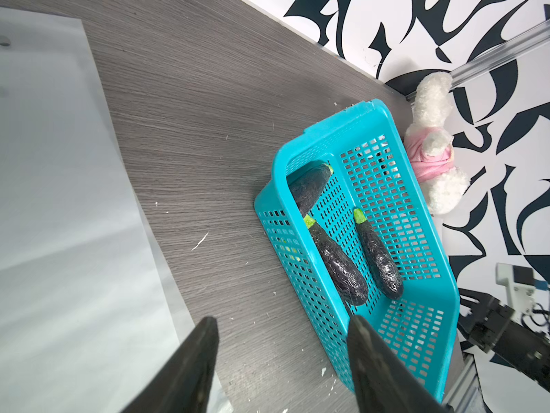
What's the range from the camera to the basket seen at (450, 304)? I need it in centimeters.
37.4 cm
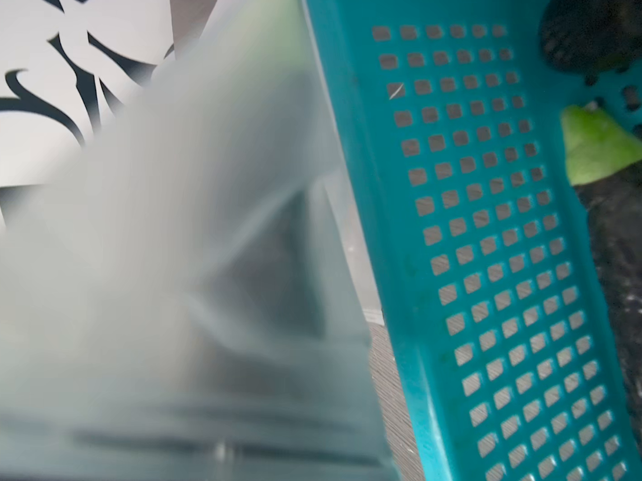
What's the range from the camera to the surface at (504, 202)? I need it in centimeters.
14.1 cm
